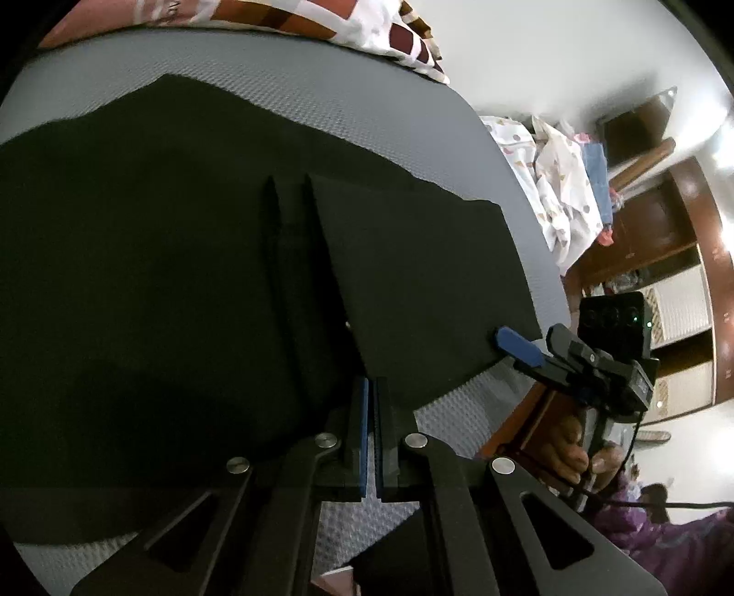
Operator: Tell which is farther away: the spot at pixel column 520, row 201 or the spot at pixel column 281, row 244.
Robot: The spot at pixel column 520, row 201.
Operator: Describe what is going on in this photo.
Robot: A large piece of black cloth is spread over a grey textured surface, with a gripper reaching toward it from the bottom of the view. On the right, a person in a purple patterned sleeve holds another gripper device near the cloth. Patterned fabric lies at the top, and wooden furniture and more cloth are in the background.
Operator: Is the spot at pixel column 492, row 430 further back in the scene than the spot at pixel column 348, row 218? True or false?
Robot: True.
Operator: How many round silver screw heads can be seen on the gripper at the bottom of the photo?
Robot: Four screw heads
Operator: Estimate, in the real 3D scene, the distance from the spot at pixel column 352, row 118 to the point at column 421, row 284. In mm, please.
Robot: 177 mm.
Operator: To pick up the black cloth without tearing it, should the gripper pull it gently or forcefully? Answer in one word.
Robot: Gently
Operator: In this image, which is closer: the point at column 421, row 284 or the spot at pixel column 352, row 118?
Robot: The point at column 421, row 284.
